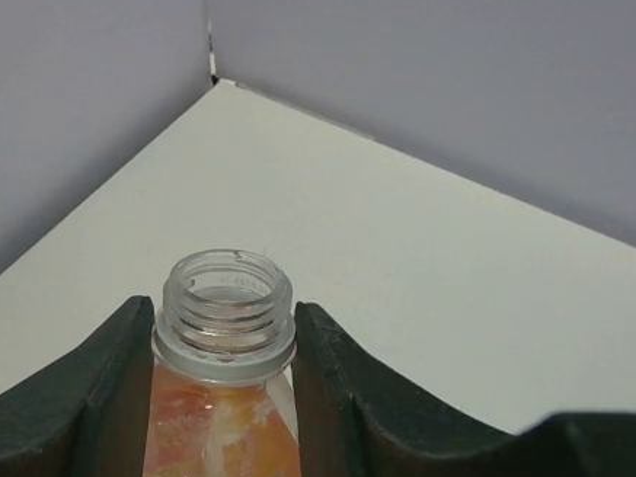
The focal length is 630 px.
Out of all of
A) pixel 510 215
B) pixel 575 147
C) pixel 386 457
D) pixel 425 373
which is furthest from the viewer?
pixel 510 215

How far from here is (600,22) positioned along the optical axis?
48.9 cm

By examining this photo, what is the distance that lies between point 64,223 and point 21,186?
0.194ft

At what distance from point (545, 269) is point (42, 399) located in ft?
1.803

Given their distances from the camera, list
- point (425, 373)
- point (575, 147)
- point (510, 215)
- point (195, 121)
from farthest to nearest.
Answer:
point (195, 121)
point (510, 215)
point (575, 147)
point (425, 373)

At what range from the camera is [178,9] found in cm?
64.5

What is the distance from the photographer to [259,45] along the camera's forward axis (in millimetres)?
682

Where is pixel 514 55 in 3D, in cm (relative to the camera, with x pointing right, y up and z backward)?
(15.9, 15.0, -54.2)

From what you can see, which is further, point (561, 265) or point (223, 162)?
point (223, 162)

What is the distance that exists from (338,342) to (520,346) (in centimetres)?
44.7

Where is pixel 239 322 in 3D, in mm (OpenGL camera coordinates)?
(-16, -17, -126)

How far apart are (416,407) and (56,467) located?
0.047 meters

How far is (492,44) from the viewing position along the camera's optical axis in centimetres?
54.4

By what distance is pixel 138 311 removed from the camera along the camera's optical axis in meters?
0.128

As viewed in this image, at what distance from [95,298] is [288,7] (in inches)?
13.37

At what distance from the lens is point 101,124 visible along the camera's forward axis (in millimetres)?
615

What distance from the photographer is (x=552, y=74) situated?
21.14 inches

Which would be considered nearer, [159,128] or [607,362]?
[607,362]

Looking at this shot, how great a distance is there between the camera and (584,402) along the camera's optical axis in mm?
502

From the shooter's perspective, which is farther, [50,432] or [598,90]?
[598,90]

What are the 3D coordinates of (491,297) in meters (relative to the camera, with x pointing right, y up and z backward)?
(0.144, -0.050, -0.559)

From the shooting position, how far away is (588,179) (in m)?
0.586

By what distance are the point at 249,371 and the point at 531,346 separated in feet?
1.476
